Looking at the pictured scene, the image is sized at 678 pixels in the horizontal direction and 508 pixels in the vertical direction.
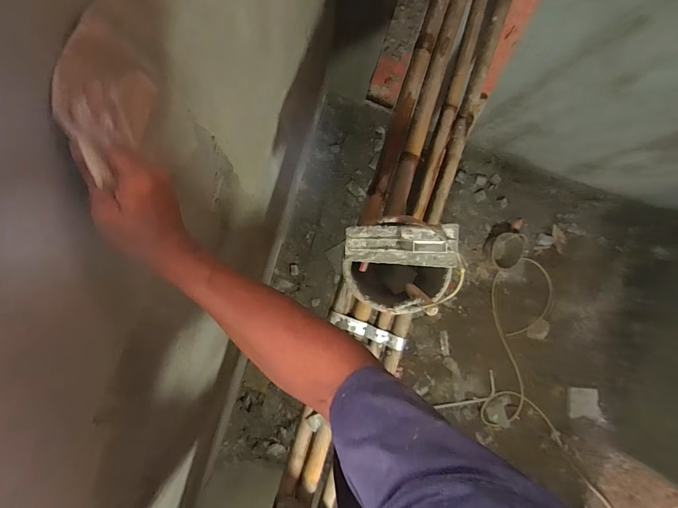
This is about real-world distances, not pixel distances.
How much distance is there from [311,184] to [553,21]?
152.0 centimetres

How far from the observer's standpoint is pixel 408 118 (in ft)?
3.438

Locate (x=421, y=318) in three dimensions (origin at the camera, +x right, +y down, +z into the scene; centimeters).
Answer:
(59.2, 46.7, 252.9)

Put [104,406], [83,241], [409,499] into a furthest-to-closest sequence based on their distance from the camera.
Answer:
[104,406] → [83,241] → [409,499]

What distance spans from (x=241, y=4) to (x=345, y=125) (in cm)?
183.6

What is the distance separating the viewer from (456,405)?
7.801 ft

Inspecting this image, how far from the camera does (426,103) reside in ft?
3.376

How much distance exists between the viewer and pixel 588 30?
1.261 metres

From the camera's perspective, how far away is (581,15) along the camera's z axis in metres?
1.212

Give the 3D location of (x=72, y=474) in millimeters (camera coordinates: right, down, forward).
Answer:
(-353, 293, 466)

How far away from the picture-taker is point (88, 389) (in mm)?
444

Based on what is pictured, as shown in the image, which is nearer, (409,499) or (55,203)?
(409,499)

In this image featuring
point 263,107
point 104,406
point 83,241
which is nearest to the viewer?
point 83,241

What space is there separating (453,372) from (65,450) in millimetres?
2336

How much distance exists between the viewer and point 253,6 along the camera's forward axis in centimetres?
62.0

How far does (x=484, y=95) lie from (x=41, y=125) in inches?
56.51

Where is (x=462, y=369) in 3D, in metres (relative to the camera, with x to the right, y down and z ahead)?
(0.840, 0.788, 2.396)

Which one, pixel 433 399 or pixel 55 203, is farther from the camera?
pixel 433 399

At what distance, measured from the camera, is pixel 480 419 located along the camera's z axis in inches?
93.04

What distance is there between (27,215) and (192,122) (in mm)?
291

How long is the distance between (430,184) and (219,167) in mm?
623

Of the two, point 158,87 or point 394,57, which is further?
point 394,57

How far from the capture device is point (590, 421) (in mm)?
2207
